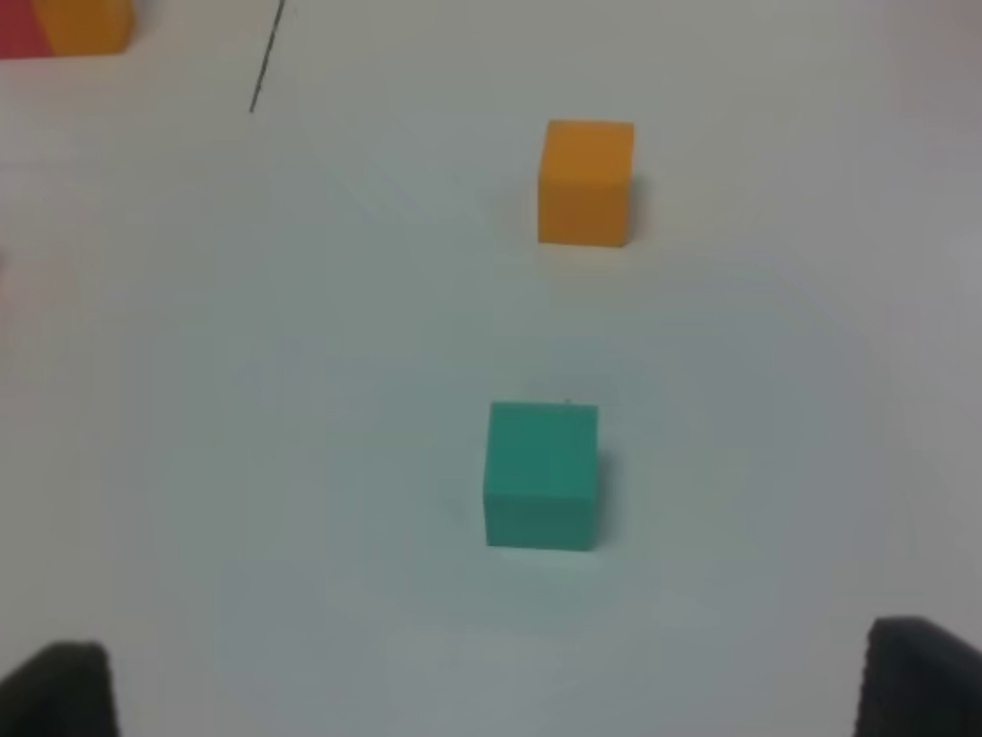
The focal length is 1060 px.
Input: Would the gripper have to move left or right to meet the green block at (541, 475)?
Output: right
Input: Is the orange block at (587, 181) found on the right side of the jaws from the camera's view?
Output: Yes.
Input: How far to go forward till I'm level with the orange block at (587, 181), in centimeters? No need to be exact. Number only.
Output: 38
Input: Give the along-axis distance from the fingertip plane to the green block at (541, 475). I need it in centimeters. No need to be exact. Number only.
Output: 25
